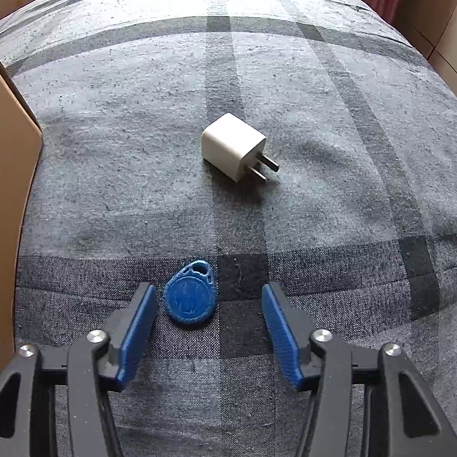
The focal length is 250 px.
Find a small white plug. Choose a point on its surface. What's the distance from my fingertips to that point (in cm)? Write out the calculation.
Where the fingertips would meet: pixel (212, 292), depth ≈ 12.9 cm
Small white plug: pixel (231, 144), depth ≈ 13.3 cm
Ahead = object depth - fingertip depth = 13.3 - 12.9 = 0.4 cm
Right of the fingertips ≈ 1.1 cm
Down from the fingertips ≈ -8.0 cm
Straight-line distance = √(ahead² + right² + down²) = √(0.4² + 1.1² + (-8.0)²) = 8.1 cm
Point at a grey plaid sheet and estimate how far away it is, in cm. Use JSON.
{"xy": [384, 221], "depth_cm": 13.0}
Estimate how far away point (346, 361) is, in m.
0.061
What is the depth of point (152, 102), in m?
0.172
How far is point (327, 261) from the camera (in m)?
0.125
